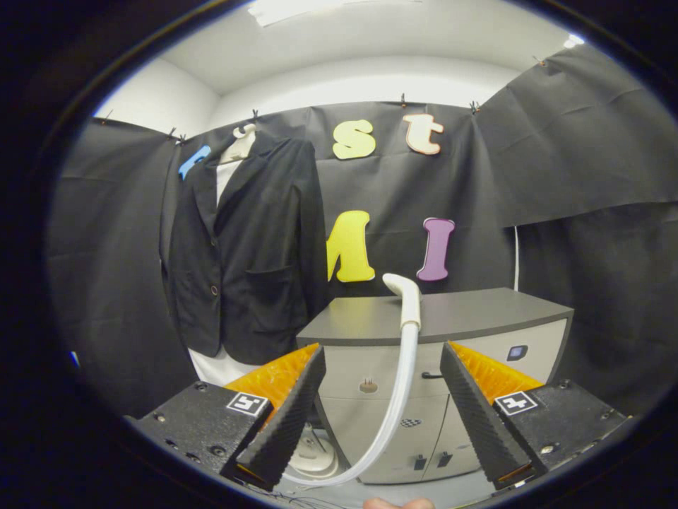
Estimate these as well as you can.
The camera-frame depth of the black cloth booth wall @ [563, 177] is 384mm.
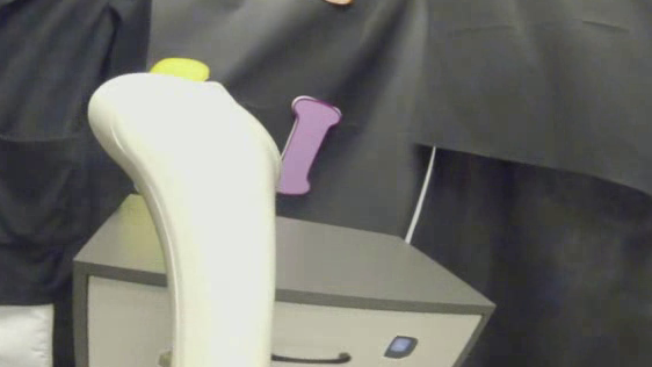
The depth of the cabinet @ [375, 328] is 405mm.
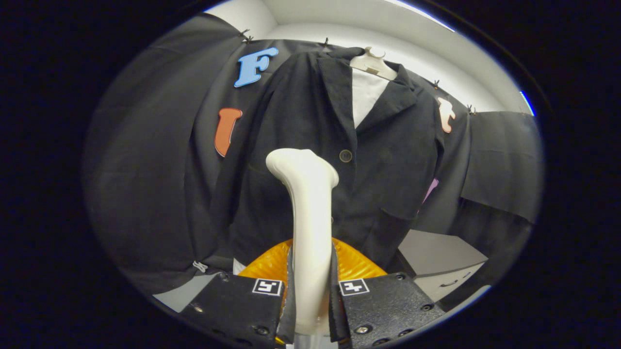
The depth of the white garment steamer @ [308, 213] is 112mm.
